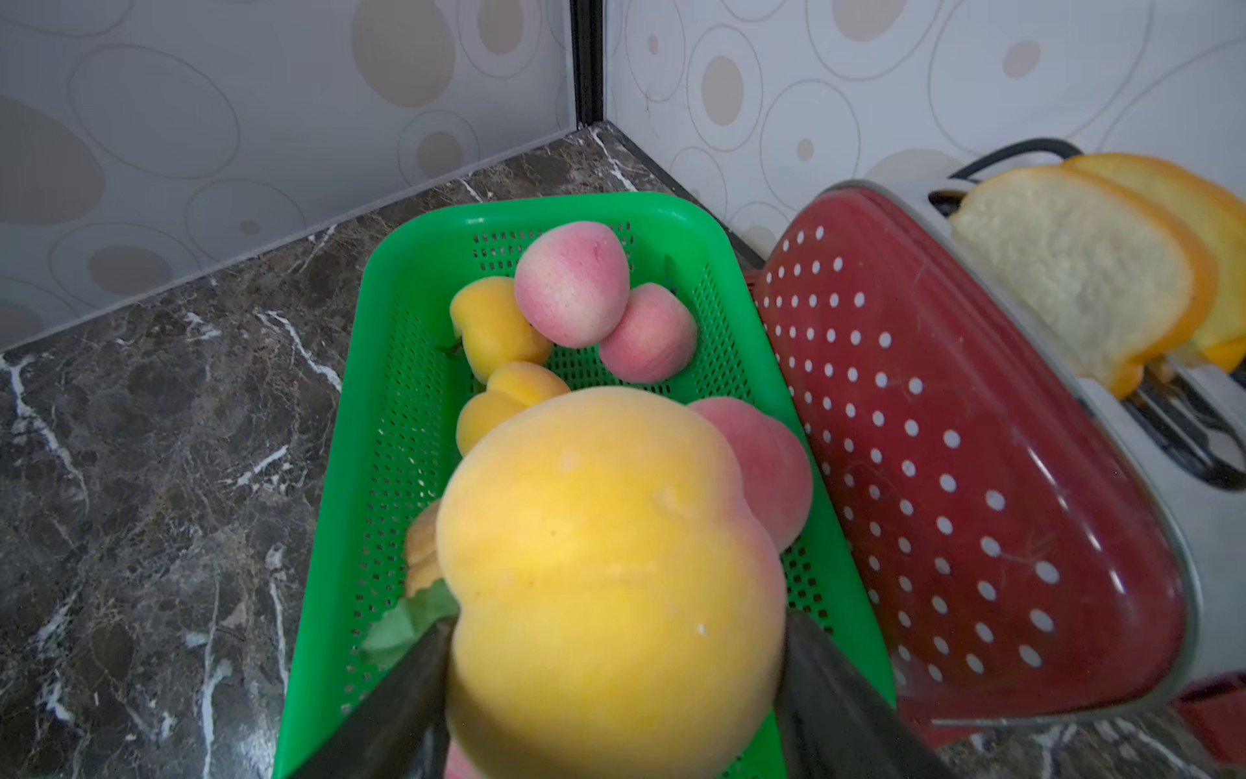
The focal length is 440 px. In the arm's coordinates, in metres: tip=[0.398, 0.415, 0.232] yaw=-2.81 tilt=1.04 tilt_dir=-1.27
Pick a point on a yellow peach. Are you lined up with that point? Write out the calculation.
Yellow peach: at (607, 574)
Where the gripper would land if it went straight down: (623, 635)
Offset right in the picture ≈ -0.004 m
Offset up in the picture ≈ 0.006 m
Picture right, in the arm's axes = (cos(yaw), sin(yaw)) = (cos(-2.81), sin(-2.81)) = (-0.946, -0.326)
Picture up, in the arm's axes = (-sin(yaw), cos(yaw)) = (0.326, -0.946)
Move = offset right × picture right + offset up × picture up = -0.004 × (-0.946, -0.326) + 0.006 × (0.326, -0.946) = (0.006, -0.004) m
New position = tip + move = (0.398, 0.415) + (0.006, -0.004) = (0.404, 0.411) m
Distance to move = √(0.006² + (-0.004)²) = 0.007 m
Lined up (within 0.02 m)? 0.007 < 0.02, so yes
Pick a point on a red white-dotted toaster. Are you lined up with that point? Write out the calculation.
Red white-dotted toaster: at (943, 472)
Where the gripper would land if it went straight down: (623, 635)
Offset right in the picture ≈ 0.132 m
Offset up in the picture ≈ 0.061 m
Picture right, in the arm's axes = (cos(yaw), sin(yaw)) = (cos(-2.81), sin(-2.81)) = (-0.946, -0.326)
Picture up, in the arm's axes = (-sin(yaw), cos(yaw)) = (0.326, -0.946)
Move = offset right × picture right + offset up × picture up = 0.132 × (-0.946, -0.326) + 0.061 × (0.326, -0.946) = (-0.105, -0.101) m
New position = tip + move = (0.398, 0.415) + (-0.105, -0.101) = (0.293, 0.314) m
Distance to move = √((-0.105)² + (-0.101)²) = 0.146 m
Lined up (within 0.02 m)? 0.146 ≥ 0.02, so no
